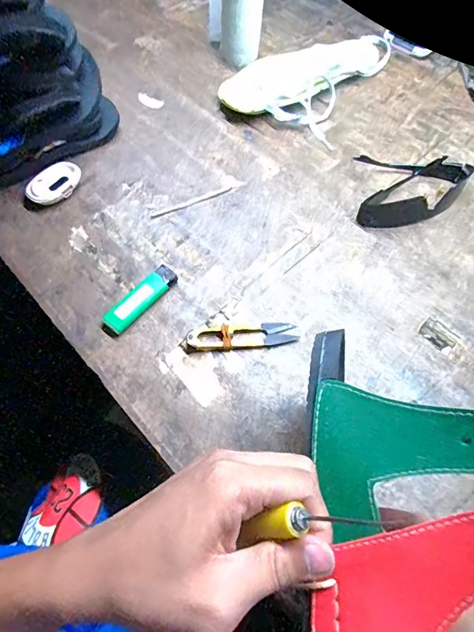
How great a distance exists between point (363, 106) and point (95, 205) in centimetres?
37.2

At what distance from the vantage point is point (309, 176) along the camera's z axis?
0.475m

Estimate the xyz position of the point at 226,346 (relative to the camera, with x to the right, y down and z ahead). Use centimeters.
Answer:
(-1.0, 2.7, 36.9)

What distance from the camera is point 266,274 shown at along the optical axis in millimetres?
415

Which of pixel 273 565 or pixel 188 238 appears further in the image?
pixel 188 238

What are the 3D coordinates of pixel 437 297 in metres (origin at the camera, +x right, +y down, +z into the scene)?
(0.198, -0.018, 0.406)

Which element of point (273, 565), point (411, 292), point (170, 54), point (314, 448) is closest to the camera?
point (273, 565)

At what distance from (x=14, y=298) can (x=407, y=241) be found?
2.021ft

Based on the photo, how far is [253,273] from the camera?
415 mm

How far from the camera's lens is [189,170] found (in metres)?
0.474

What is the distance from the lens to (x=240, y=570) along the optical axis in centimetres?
19.4

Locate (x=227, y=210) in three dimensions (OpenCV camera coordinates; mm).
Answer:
(-10, -118, 449)

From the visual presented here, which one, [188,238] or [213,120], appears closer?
[188,238]

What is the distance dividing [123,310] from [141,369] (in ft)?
0.191

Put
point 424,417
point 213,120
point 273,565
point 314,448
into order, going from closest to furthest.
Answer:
point 273,565 → point 424,417 → point 314,448 → point 213,120

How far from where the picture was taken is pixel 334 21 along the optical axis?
2.060 ft

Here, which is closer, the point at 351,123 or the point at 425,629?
the point at 425,629

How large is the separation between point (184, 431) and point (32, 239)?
25.7cm

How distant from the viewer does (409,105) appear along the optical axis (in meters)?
0.542

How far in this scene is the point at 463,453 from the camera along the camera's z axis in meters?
0.205

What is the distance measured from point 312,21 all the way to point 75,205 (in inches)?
19.31

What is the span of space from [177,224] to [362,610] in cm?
35.9

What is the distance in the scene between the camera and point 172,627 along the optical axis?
0.184m
